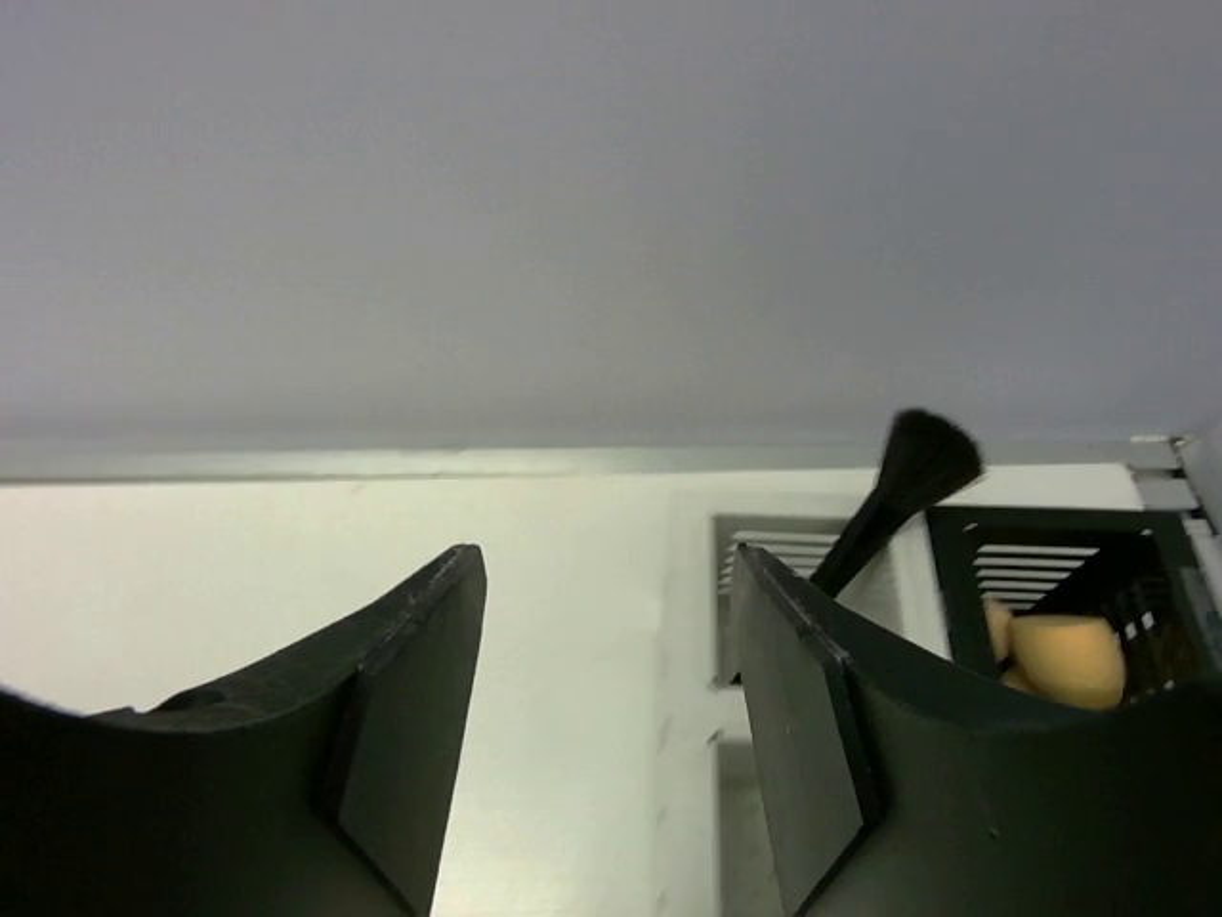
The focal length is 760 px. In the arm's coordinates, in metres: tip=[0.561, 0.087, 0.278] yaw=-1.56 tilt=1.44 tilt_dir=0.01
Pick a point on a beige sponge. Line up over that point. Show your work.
Beige sponge: at (1054, 660)
Where the gripper would land: (625, 799)
Error right in the picture ≈ 0.181 m
Error up in the picture ≈ 0.036 m
Picture right, in the arm's axes = (cos(yaw), sin(yaw)) = (cos(-1.56), sin(-1.56)) = (0.011, -1.000)
Picture up, in the arm's axes = (-sin(yaw), cos(yaw)) = (1.000, 0.011)
Move = error right · picture right + error up · picture up = 0.181 · (0.011, -1.000) + 0.036 · (1.000, 0.011) = (0.038, -0.181) m
New position = tip + move = (0.561, 0.087) + (0.038, -0.181) = (0.599, -0.094) m
Distance to move = √(0.038² + (-0.181)²) = 0.185 m
Lined up to begin with (within 0.02 m)? 0.185 ≥ 0.02, so no
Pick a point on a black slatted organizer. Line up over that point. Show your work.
Black slatted organizer: at (1146, 575)
Where the gripper would land: (625, 799)
Error right in the picture ≈ 0.219 m
Error up in the picture ≈ 0.065 m
Picture right, in the arm's axes = (cos(yaw), sin(yaw)) = (cos(-1.56), sin(-1.56)) = (0.011, -1.000)
Picture up, in the arm's axes = (-sin(yaw), cos(yaw)) = (1.000, 0.011)
Move = error right · picture right + error up · picture up = 0.219 · (0.011, -1.000) + 0.065 · (1.000, 0.011) = (0.067, -0.218) m
New position = tip + move = (0.561, 0.087) + (0.067, -0.218) = (0.628, -0.131) m
Distance to move = √(0.067² + (-0.218)²) = 0.228 m
Lined up to begin with (within 0.02 m)? 0.228 ≥ 0.02, so no
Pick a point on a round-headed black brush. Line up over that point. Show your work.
Round-headed black brush: at (898, 501)
Where the gripper would land: (625, 799)
Error right in the picture ≈ 0.110 m
Error up in the picture ≈ 0.083 m
Picture right, in the arm's axes = (cos(yaw), sin(yaw)) = (cos(-1.56), sin(-1.56)) = (0.011, -1.000)
Picture up, in the arm's axes = (-sin(yaw), cos(yaw)) = (1.000, 0.011)
Move = error right · picture right + error up · picture up = 0.110 · (0.011, -1.000) + 0.083 · (1.000, 0.011) = (0.084, -0.109) m
New position = tip + move = (0.561, 0.087) + (0.084, -0.109) = (0.645, -0.022) m
Distance to move = √(0.084² + (-0.109)²) = 0.138 m
Lined up to begin with (within 0.02 m)? 0.138 ≥ 0.02, so no
